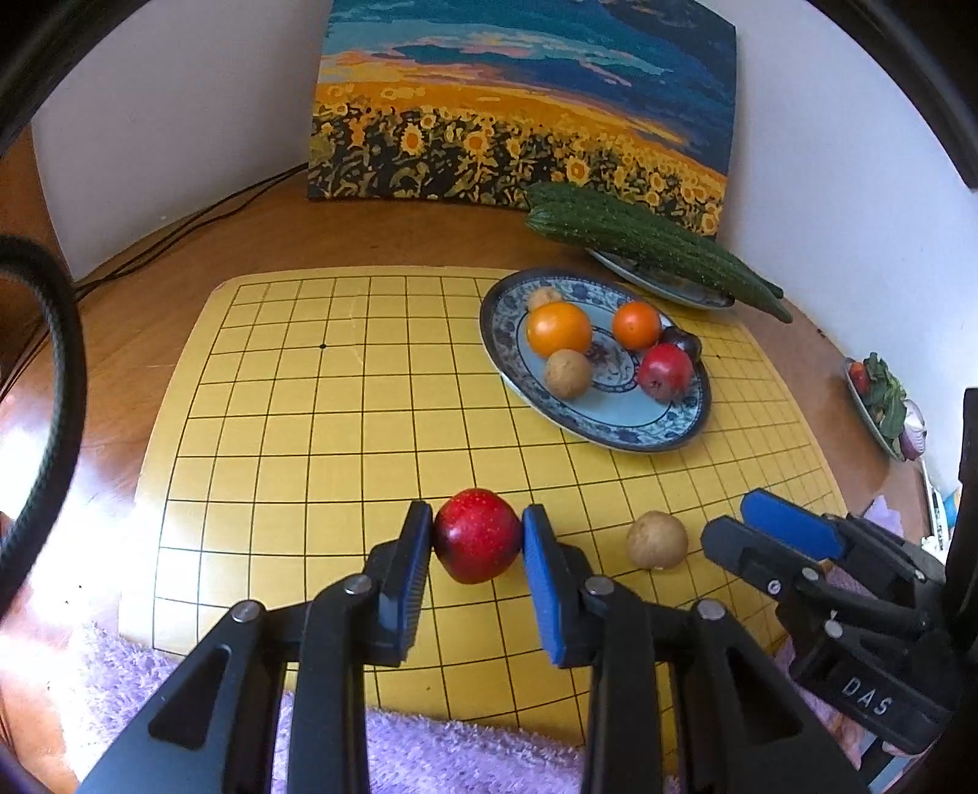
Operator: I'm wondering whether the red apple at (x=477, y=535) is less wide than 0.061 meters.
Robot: Yes
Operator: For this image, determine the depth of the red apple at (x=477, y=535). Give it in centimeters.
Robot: 10.8 centimeters
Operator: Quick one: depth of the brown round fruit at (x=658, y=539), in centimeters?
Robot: 13.2 centimeters
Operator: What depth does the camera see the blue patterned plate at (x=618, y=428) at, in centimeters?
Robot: 18.3 centimeters
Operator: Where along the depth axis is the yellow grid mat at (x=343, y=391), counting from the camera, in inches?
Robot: 6.9 inches
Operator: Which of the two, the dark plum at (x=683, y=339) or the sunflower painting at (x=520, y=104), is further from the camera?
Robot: The sunflower painting
